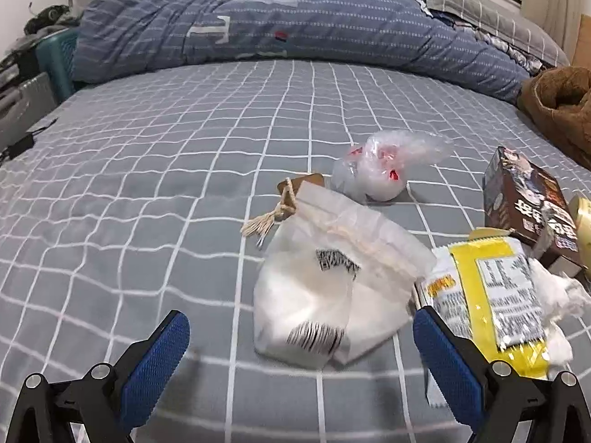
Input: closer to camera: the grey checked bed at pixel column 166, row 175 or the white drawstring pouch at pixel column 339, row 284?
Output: The white drawstring pouch
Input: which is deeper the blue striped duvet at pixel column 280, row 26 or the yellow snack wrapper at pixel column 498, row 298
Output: The blue striped duvet
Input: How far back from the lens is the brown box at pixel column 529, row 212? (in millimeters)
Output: 171 mm
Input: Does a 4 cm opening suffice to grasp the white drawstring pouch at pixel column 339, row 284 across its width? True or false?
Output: False
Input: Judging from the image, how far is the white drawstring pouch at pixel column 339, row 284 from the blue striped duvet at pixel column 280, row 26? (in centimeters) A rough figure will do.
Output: 72 cm
